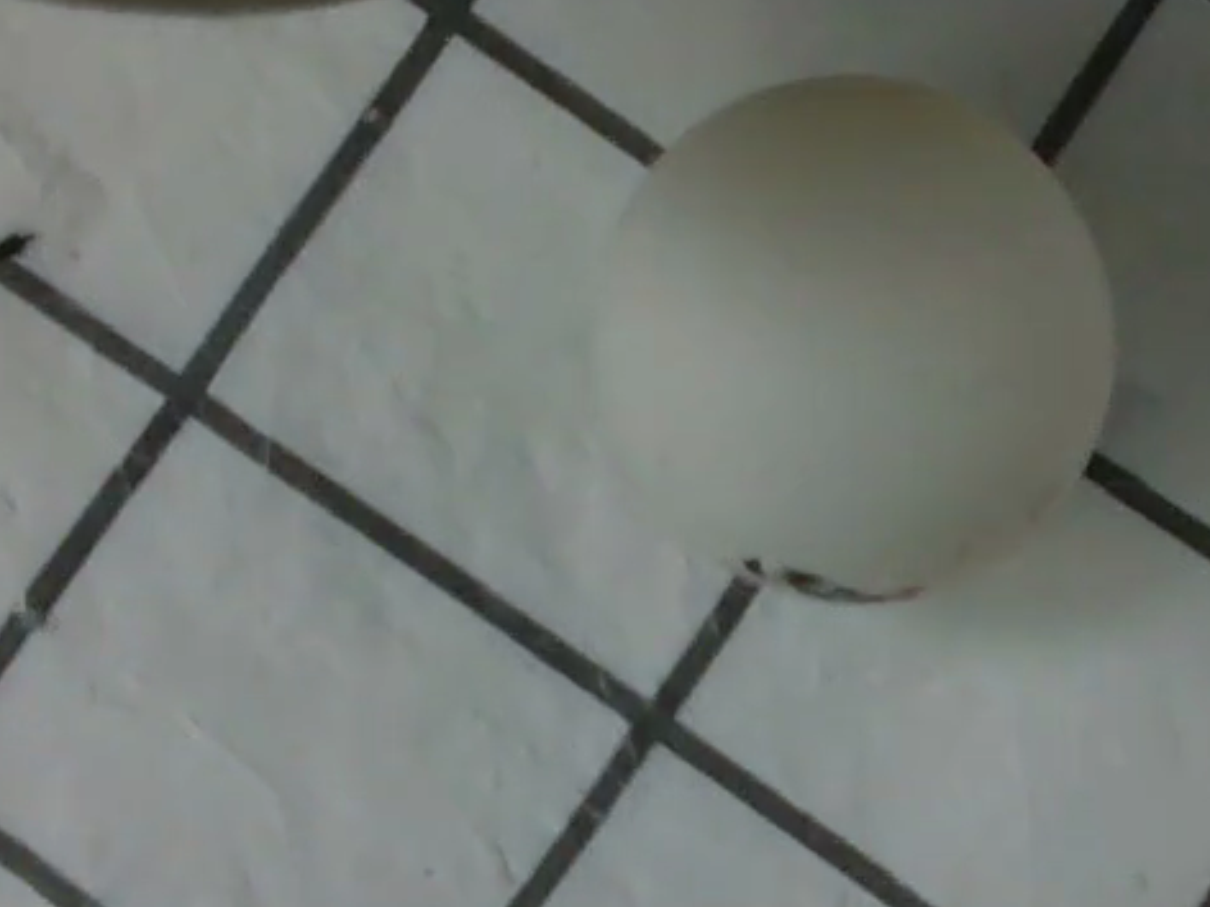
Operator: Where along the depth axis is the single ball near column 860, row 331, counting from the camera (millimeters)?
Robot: 164mm.
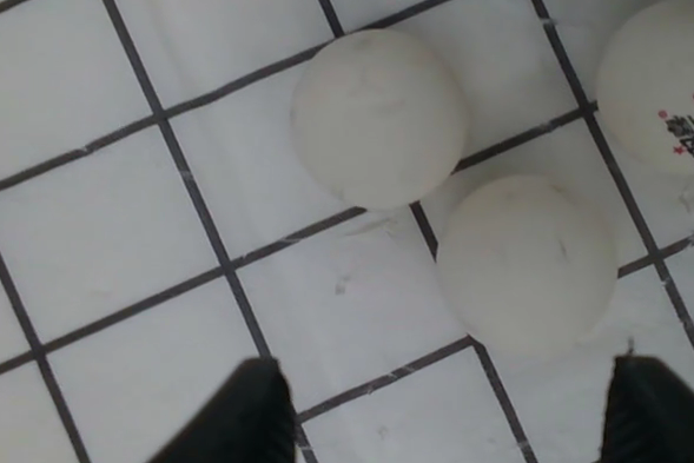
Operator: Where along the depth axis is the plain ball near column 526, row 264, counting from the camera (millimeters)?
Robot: 221mm.
